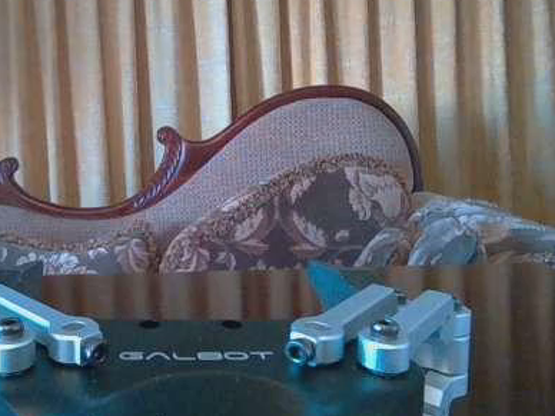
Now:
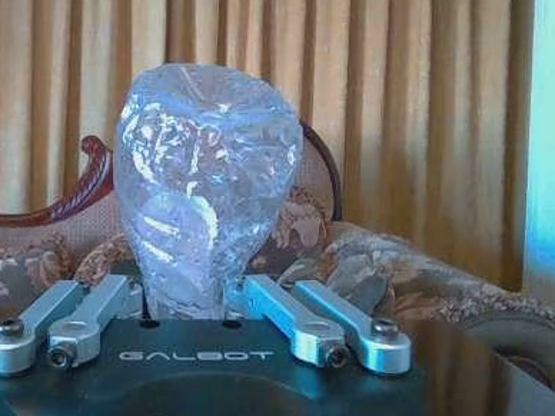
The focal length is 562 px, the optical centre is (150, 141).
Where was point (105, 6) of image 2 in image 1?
[166, 1]
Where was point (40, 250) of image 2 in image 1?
[128, 238]
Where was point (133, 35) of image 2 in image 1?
[196, 26]
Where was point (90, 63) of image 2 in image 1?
[157, 58]
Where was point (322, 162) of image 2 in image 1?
[398, 133]
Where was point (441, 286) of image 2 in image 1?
[534, 243]
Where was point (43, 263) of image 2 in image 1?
[132, 250]
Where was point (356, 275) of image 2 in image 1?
[445, 236]
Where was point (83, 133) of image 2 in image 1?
[156, 125]
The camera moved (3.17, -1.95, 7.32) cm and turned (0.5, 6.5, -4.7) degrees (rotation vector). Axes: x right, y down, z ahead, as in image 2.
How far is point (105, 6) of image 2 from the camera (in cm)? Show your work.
Match in image 1: (166, 1)
Lens distortion: small
Corrected for the turn = (166, 1) rotated by (-0.5, -6.5, 4.7) degrees = (113, 5)
Parallax in x = 113 - 105 = 8 px, too small to triangulate
Depth by eye ~ 232.0 cm
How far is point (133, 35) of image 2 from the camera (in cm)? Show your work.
Match in image 1: (196, 26)
Lens distortion: small
Corrected for the turn = (196, 26) rotated by (-0.5, -6.5, 4.7) degrees = (141, 33)
Parallax in x = 141 - 133 = 8 px, too small to triangulate
Depth by eye ~ 232.4 cm
